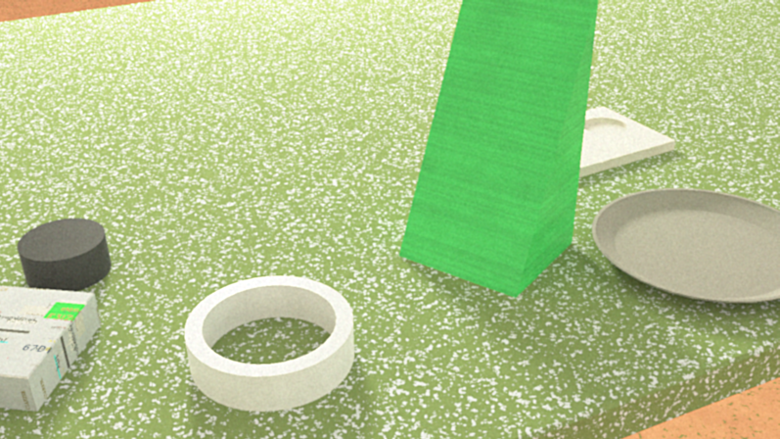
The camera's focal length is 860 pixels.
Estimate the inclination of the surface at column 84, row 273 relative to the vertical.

0°

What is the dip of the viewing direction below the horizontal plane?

29°

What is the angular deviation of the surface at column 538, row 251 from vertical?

0°

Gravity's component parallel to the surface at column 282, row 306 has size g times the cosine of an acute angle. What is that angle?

0°

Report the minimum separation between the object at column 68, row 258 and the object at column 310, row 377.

10 centimetres

